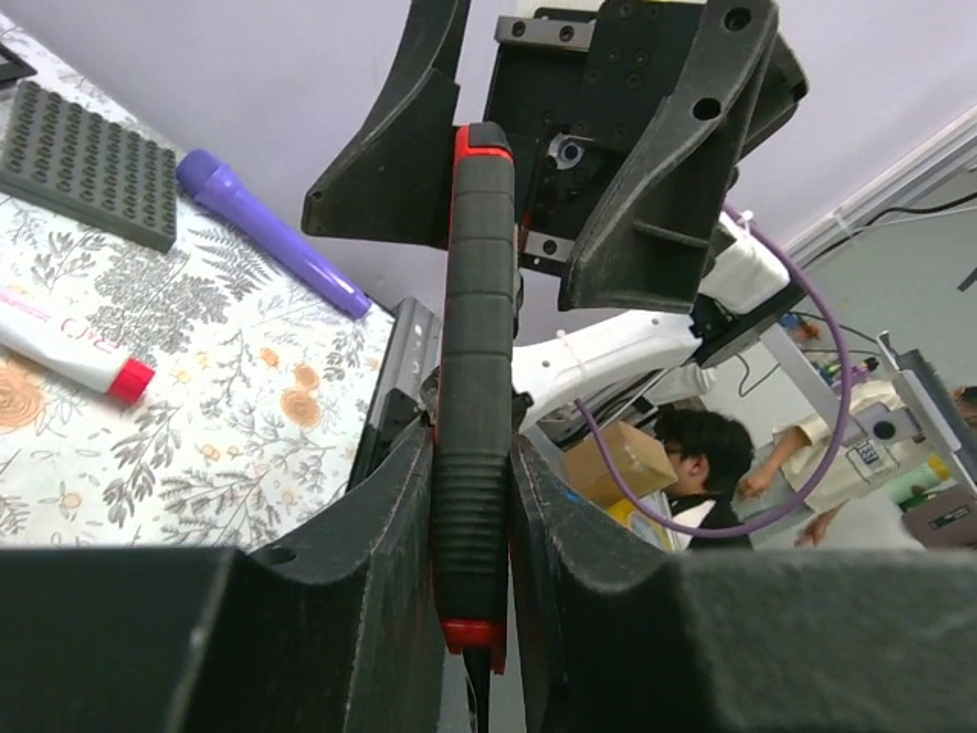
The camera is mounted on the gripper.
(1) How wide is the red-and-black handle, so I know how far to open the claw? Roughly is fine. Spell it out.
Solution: sixteen millimetres
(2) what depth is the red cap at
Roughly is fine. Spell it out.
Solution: three hundred ninety-seven millimetres
